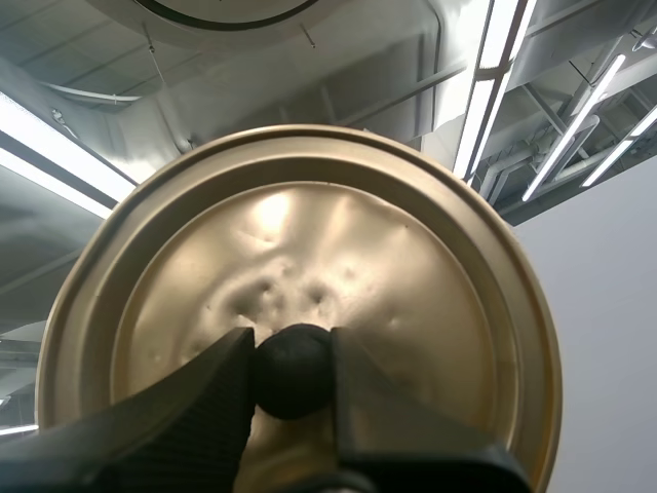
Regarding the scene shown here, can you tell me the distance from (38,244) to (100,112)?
2.413 ft

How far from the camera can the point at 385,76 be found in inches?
64.35

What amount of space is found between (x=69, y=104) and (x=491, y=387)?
5.151 feet

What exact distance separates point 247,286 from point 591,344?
67.2 centimetres

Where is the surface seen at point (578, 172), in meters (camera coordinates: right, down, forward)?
(2.166, -0.643, 3.525)

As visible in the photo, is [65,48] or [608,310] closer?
[608,310]

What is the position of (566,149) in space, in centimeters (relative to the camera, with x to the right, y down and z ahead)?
(175.7, -72.1, 301.2)

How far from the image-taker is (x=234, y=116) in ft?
5.17

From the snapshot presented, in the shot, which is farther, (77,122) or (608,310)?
(77,122)

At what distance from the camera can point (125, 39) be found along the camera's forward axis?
1.19 meters

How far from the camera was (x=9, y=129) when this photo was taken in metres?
0.81

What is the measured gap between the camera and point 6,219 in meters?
1.53

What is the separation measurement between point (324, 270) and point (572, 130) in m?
3.27

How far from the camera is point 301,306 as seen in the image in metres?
0.14

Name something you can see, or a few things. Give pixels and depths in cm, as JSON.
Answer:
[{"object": "gold lid", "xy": [308, 236], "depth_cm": 14.7}]

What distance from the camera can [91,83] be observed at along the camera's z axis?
1.28 metres

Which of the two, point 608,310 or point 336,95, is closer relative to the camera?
point 608,310

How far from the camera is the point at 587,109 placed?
260.6 centimetres
